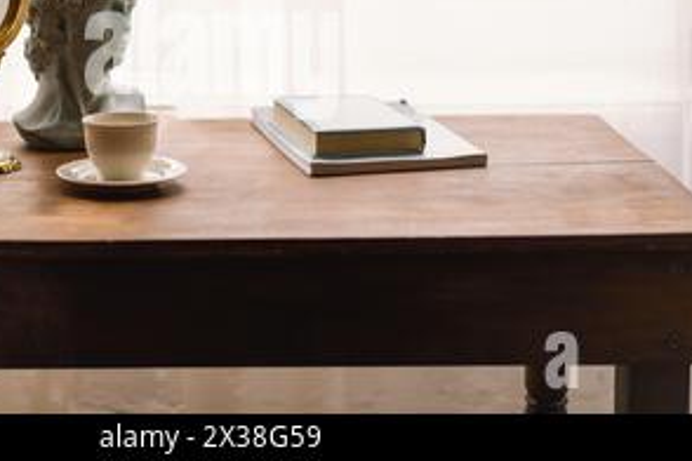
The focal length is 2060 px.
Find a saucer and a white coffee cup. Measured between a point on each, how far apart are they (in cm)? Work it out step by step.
Saucer: pixel (147, 179), depth ≈ 230.4 cm
White coffee cup: pixel (121, 142), depth ≈ 228.3 cm
Offset across the image ≈ 5.1 cm
Depth offset = 230.4 − 228.3 = 2.1 cm
Total distance = √(offset across the image² + depth offset²) = √(5.1² + 2.1²) = 5.5 cm
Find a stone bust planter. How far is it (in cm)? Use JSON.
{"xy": [76, 48], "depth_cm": 247.5}
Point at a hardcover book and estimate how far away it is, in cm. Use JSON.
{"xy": [422, 161], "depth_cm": 238.5}
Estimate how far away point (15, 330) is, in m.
2.15
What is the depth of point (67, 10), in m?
2.46
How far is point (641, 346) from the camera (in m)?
2.16
